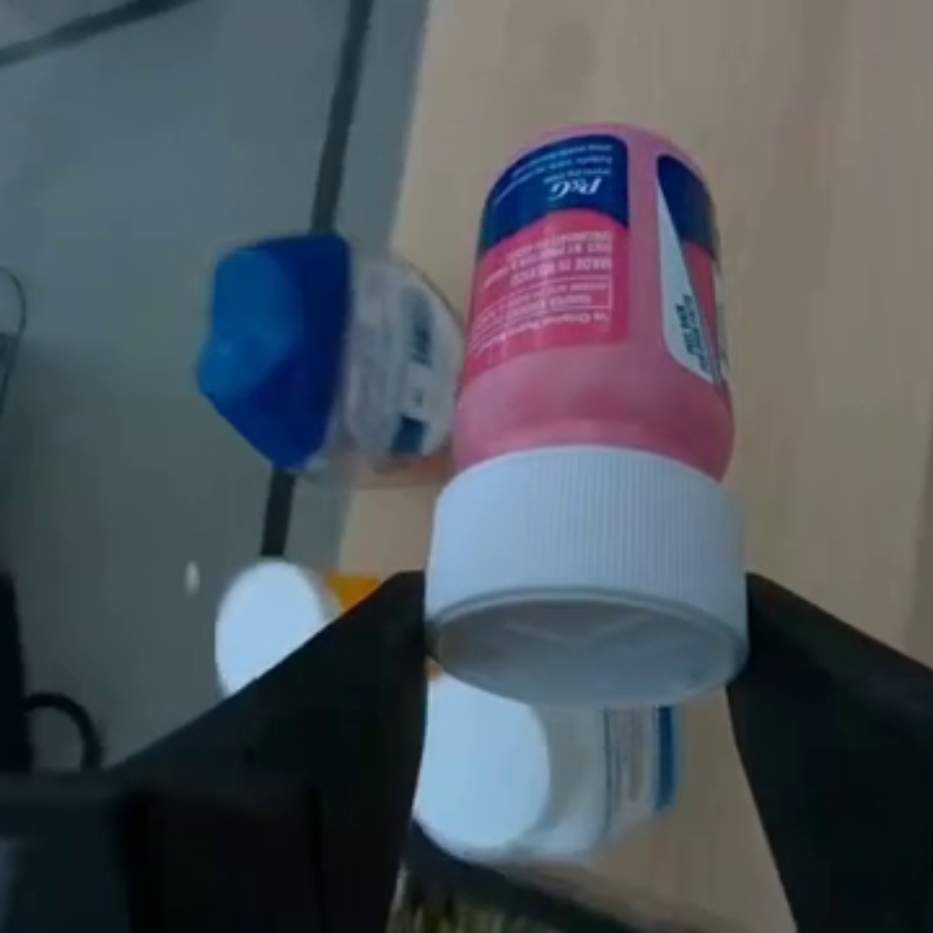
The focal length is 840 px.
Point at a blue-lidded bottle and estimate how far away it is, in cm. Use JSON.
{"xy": [335, 345], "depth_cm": 22.9}
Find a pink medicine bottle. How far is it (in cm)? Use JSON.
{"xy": [584, 581], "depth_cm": 8.2}
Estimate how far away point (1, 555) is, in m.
2.111
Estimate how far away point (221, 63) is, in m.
1.924
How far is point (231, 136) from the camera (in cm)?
187.1
